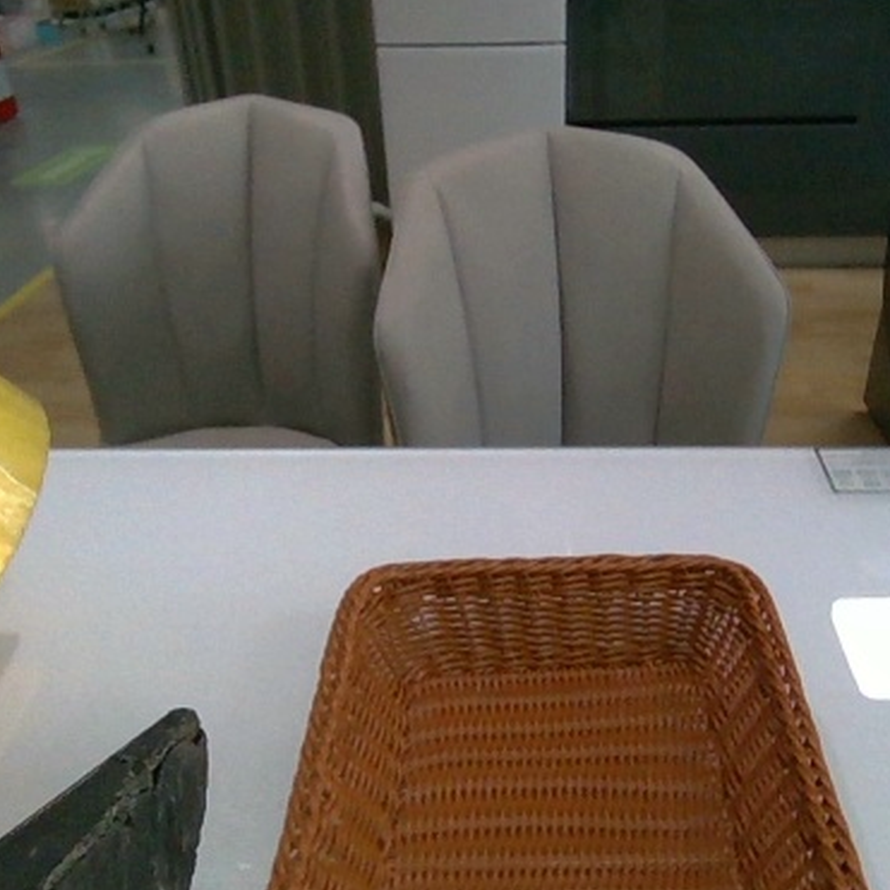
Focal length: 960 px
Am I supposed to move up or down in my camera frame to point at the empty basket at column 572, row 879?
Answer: Nudge it down.
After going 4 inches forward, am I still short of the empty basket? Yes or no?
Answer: Yes
